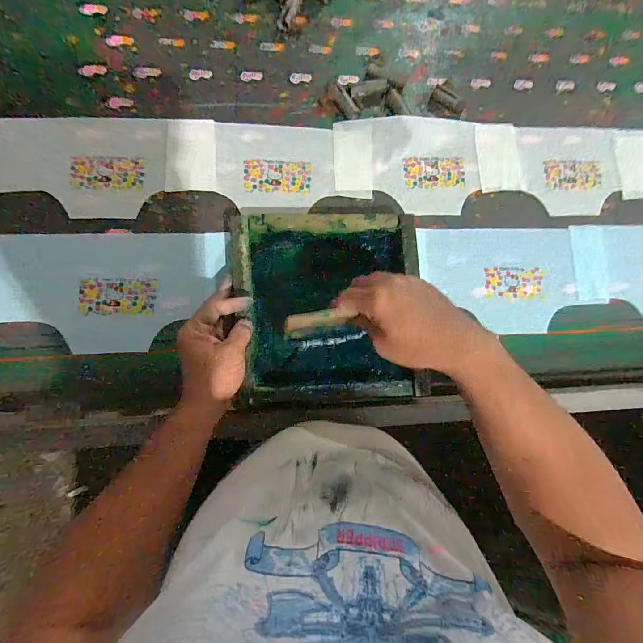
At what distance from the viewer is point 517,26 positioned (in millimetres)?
607

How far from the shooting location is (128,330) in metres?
0.473

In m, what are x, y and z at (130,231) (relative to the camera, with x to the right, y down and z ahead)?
(-0.273, -0.129, 0.490)

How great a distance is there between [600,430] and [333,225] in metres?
1.165

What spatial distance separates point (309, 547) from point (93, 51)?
2.371 ft

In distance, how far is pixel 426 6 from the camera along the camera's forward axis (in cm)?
58.9

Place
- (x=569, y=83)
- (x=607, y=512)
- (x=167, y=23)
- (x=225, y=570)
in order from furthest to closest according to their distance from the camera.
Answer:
(x=569, y=83) > (x=167, y=23) > (x=607, y=512) > (x=225, y=570)

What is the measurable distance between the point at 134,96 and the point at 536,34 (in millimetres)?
691

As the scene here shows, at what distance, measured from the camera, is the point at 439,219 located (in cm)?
53.5

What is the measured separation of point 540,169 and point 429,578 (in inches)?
24.15

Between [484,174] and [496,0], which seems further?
[496,0]

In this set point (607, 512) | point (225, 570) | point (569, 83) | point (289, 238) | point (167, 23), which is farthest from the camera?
point (569, 83)

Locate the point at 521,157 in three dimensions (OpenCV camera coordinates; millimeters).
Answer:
(331, -272, 569)

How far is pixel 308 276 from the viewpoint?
0.473 metres

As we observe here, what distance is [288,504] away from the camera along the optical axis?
0.297m

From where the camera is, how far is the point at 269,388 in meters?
0.452

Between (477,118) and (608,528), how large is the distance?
57.1 centimetres

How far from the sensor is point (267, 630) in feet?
0.703

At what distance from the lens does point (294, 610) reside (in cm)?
23.1

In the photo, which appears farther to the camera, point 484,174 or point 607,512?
point 484,174

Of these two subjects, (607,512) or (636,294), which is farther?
(636,294)

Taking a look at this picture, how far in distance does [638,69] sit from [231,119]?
0.724 m

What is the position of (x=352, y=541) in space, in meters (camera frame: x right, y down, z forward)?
(0.025, 0.177, 0.276)
